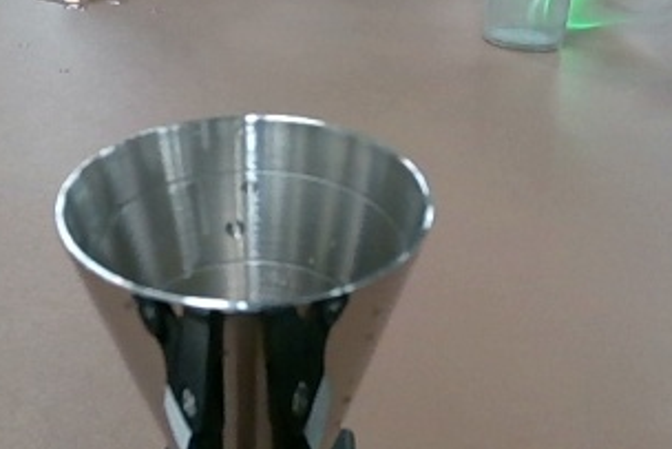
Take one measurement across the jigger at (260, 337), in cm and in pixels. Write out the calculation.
True span ≈ 3.8 cm
Endpoints: (141, 390), (406, 274)
Span in pixels = √((406 − 141)² + (390 − 274)²) = 289 px
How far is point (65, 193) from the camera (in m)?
0.116
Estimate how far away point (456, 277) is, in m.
0.357
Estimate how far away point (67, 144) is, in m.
0.464
